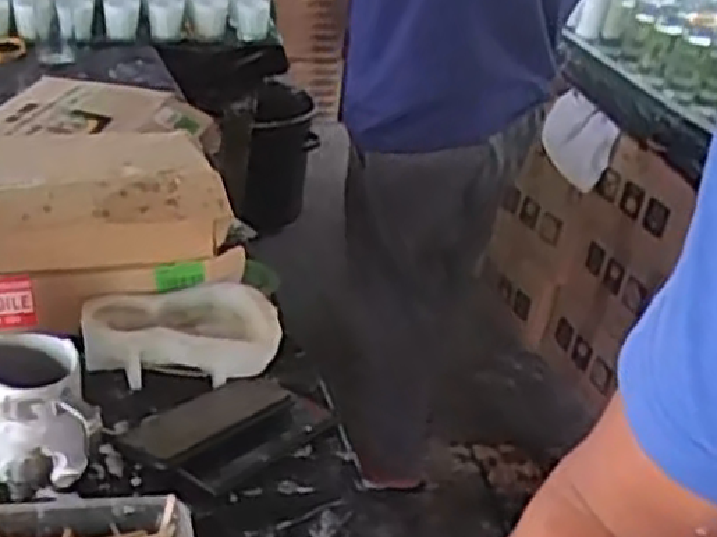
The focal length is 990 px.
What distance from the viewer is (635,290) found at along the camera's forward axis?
2.09 meters

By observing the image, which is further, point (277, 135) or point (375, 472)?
point (277, 135)

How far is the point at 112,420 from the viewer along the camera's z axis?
83.5 centimetres

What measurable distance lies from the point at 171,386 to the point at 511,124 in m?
0.79

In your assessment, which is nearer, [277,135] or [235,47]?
[235,47]

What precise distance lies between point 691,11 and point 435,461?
0.98 meters

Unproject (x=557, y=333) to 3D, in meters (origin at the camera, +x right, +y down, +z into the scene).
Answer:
(0.426, 0.147, 2.292)

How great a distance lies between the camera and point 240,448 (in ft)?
2.69

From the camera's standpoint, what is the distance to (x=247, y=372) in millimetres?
899

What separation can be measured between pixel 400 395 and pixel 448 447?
0.468ft

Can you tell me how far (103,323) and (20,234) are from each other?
0.11 m

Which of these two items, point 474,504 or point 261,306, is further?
point 474,504

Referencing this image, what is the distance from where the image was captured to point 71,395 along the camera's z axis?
0.71 metres

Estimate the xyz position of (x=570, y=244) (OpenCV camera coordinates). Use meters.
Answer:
(0.434, -0.047, 2.219)

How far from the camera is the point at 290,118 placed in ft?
8.13

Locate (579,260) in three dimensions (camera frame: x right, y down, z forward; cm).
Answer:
(45.6, -1.1, 222.6)

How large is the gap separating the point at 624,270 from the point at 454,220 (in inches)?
23.02

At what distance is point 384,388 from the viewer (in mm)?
1941

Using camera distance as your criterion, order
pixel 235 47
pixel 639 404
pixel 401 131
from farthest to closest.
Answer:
1. pixel 235 47
2. pixel 401 131
3. pixel 639 404

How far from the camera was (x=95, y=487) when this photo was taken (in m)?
0.75

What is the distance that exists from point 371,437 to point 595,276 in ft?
2.07

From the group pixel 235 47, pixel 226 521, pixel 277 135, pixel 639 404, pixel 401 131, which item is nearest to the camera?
pixel 639 404

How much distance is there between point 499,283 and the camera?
2380 millimetres
